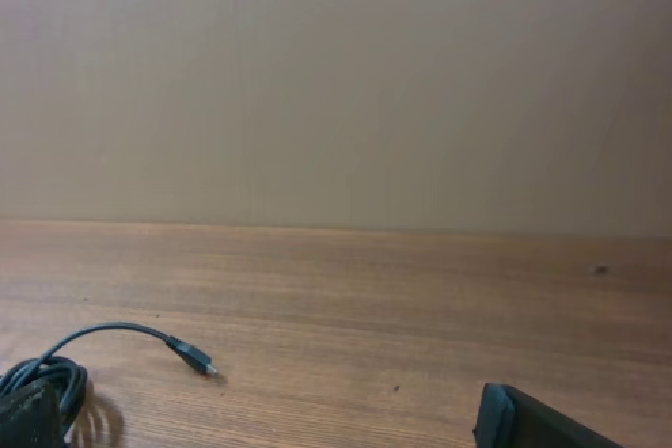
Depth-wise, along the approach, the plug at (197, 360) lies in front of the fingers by 22.1 cm.
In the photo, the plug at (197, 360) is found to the left of the gripper.
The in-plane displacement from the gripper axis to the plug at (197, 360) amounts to 6.6 cm left and 17.0 cm down.
